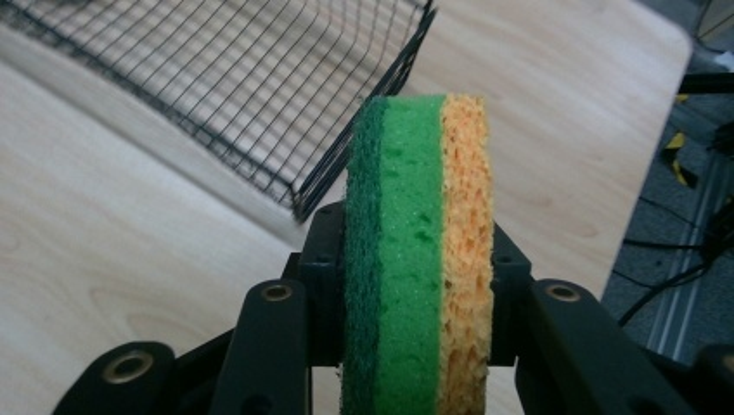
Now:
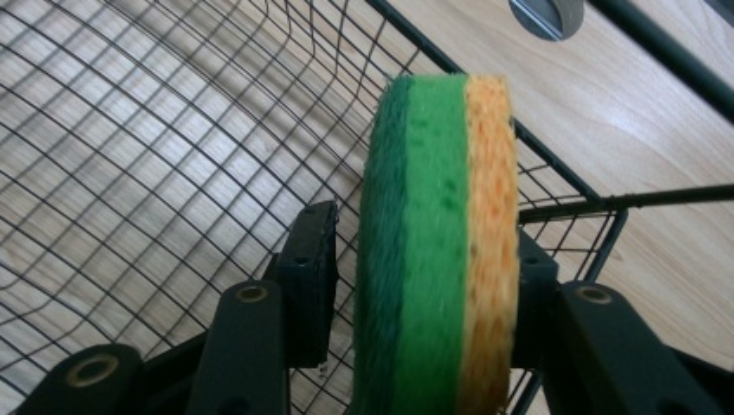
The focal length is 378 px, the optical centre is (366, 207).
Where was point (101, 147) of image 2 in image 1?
[183, 45]
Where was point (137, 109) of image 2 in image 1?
[200, 27]
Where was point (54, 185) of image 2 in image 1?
[161, 63]
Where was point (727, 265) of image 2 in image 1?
[581, 102]
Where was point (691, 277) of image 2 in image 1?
[554, 109]
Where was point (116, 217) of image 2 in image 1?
[193, 77]
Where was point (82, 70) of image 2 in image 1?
[172, 10]
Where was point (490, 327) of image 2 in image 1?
moved
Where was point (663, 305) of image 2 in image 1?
[534, 124]
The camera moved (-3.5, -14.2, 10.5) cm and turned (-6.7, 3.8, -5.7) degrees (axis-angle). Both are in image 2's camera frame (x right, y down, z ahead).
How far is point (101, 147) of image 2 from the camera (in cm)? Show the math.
Same point in image 1: (183, 45)
Lens distortion: small
Corrected for the turn = (183, 45) rotated by (6.7, -3.8, 5.7) degrees = (159, -38)
Parallax in y = -38 - 147 = -185 px
Pixels from centre = -38 - 207 = -245 px
Depth = (focal length × move down - pixels from centre × move ahead) / parallax = (378 × (-14.2) - (-245) × 10.5) / (-185) = (-5367.6 - (-2572.5)) / (-185) = -2795.1 / (-185) = 15.1 cm
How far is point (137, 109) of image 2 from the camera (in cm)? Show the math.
Same point in image 1: (200, 27)
Lens distortion: small
Corrected for the turn = (200, 27) rotated by (6.7, -3.8, 5.7) degrees = (179, -57)
Parallax in y = -57 - 109 = -166 px
Pixels from centre = -57 - 207 = -264 px
Depth = (focal length × move down - pixels from centre × move ahead) / parallax = (378 × (-14.2) - (-264) × 10.5) / (-166) = (-5367.6 - (-2772)) / (-166) = -2595.6 / (-166) = 15.6 cm
